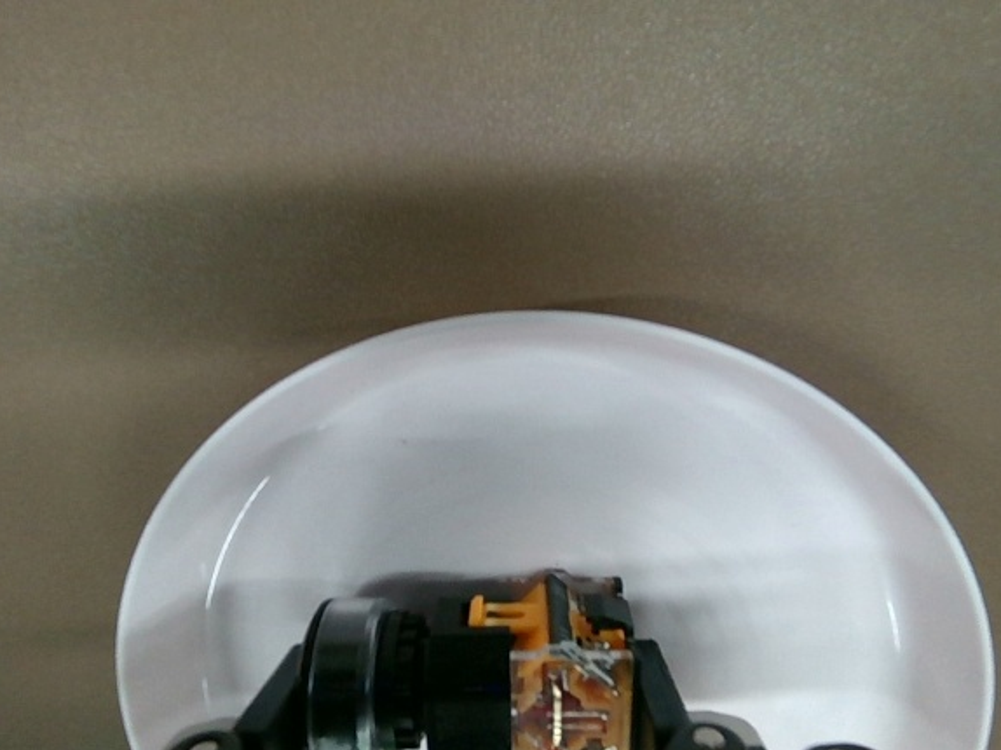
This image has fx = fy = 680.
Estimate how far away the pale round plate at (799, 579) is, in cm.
13.9
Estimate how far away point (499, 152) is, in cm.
12.9
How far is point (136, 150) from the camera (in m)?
0.133
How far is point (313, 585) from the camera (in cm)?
15.9
